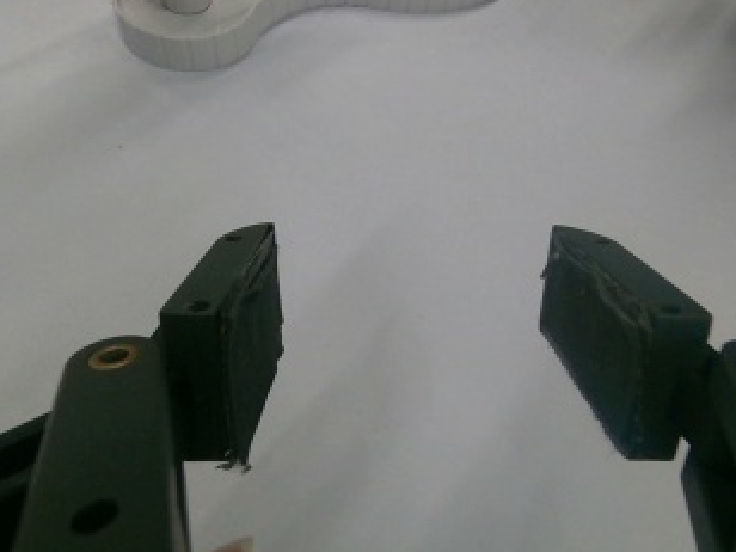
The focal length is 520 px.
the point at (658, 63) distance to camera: 10.5 inches
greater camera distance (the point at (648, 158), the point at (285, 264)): The point at (648, 158)
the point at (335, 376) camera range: 6.4 inches
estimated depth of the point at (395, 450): 6.1 inches
